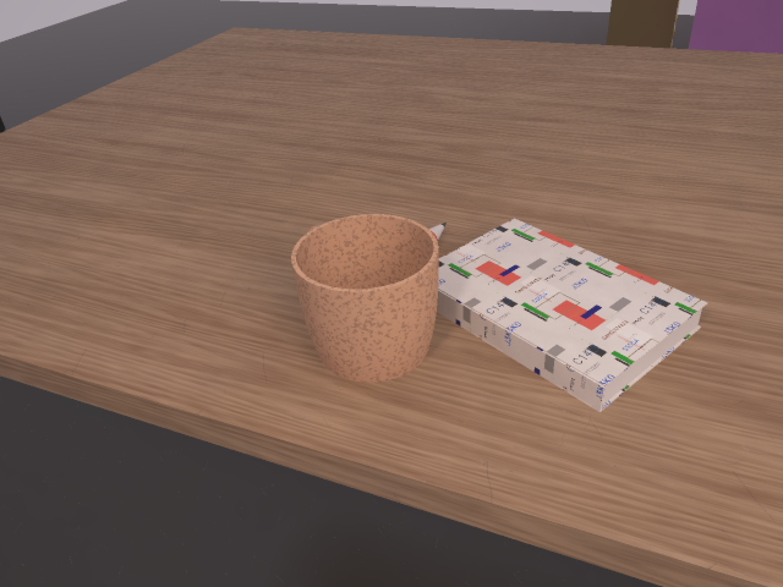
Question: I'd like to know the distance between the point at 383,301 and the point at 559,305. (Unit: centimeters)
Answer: 14

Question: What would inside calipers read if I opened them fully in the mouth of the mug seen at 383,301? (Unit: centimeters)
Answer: 9

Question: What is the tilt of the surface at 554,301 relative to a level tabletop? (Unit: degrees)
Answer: 0

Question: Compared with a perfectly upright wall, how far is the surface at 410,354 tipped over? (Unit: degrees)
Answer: 10

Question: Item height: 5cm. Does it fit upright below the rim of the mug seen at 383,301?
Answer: Yes

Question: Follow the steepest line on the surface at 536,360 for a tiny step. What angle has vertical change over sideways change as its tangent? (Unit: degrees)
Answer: 90

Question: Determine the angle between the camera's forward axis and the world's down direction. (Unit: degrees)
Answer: 55

